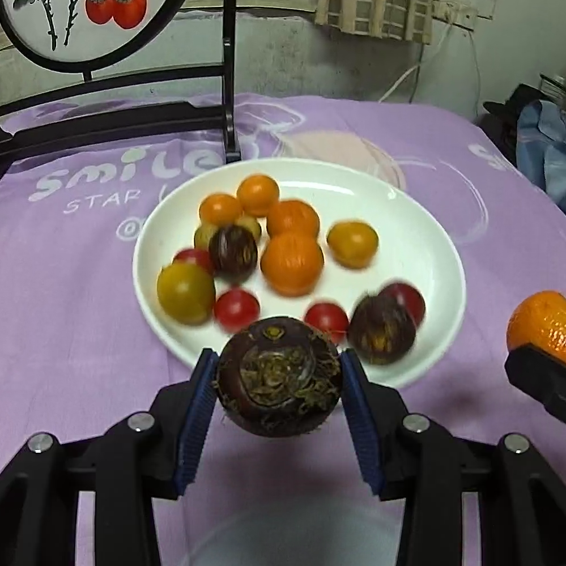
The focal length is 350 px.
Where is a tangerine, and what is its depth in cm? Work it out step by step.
Pixel: (294, 257)
Edge pixels: (279, 293), (305, 233)
Size in pixels = √((305 - 279)² + (293 - 233)²) = 65 px
True size ≈ 4.7 cm
Depth = focal length × true size / size in pixels = 350 × 4.7 / 65 = 25.3 cm
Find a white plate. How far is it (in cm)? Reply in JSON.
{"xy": [417, 252], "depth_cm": 29.3}
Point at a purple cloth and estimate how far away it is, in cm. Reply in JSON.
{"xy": [4, 326], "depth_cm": 21.7}
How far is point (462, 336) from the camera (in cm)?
24.6
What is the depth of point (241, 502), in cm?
16.2
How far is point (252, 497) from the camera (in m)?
0.164
